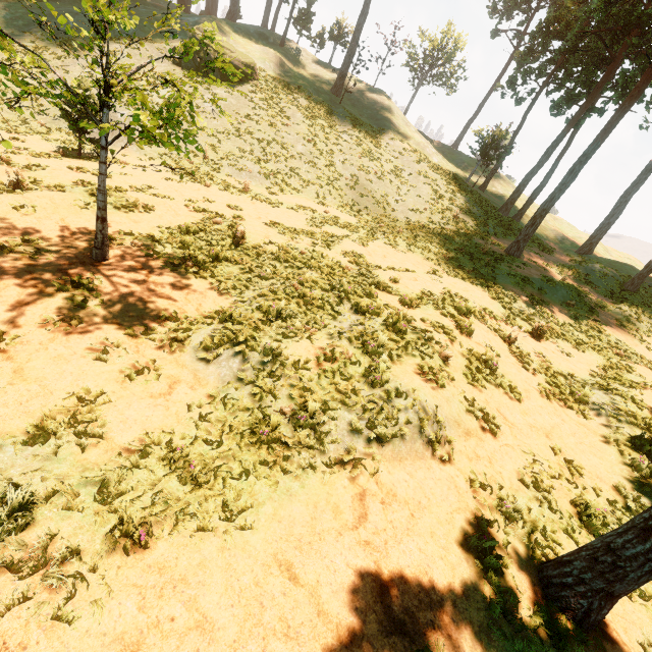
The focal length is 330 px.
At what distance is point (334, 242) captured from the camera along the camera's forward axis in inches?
632

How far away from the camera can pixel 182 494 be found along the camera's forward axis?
479 cm

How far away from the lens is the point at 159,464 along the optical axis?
200 inches

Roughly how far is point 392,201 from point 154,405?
2500cm

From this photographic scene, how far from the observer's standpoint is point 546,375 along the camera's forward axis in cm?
1156

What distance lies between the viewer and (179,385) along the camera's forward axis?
6797 mm

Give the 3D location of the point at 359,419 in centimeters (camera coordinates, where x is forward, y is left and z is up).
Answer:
(660, -67, -189)

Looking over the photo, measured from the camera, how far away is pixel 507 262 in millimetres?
21719

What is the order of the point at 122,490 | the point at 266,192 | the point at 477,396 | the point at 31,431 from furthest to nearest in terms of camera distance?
1. the point at 266,192
2. the point at 477,396
3. the point at 31,431
4. the point at 122,490

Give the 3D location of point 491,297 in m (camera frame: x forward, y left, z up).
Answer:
(15.72, -7.98, 1.35)

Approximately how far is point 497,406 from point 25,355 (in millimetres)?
10903

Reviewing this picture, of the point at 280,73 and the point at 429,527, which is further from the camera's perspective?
the point at 280,73

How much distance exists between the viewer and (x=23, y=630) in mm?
3078

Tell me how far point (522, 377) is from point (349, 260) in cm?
812

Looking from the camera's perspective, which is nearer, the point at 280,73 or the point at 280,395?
the point at 280,395

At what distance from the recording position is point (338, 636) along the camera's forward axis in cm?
386

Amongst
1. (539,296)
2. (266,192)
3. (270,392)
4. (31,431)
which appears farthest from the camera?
(266,192)

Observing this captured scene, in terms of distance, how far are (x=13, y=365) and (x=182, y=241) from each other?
280 inches

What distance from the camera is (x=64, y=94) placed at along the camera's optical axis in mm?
7180

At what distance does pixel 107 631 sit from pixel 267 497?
2235 millimetres

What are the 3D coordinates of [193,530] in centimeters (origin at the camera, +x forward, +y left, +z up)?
(439, 179, -275)

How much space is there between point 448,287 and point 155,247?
12.0 meters

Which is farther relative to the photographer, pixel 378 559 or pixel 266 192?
pixel 266 192
